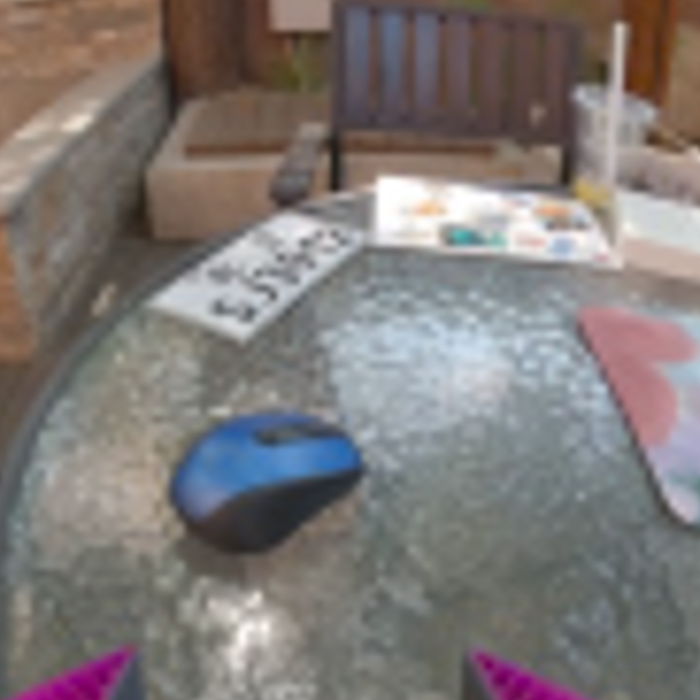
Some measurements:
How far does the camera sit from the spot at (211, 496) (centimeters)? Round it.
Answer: The spot at (211, 496) sits about 28 centimeters away.
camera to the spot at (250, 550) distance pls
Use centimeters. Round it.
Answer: It's 28 centimeters away.
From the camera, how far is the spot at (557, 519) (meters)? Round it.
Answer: About 0.31 meters from the camera.
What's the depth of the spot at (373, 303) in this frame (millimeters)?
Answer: It's 463 millimeters away.
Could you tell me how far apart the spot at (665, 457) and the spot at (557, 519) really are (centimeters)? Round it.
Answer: Around 9 centimeters, point to point.
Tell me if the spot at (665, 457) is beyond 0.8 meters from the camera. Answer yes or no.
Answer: no
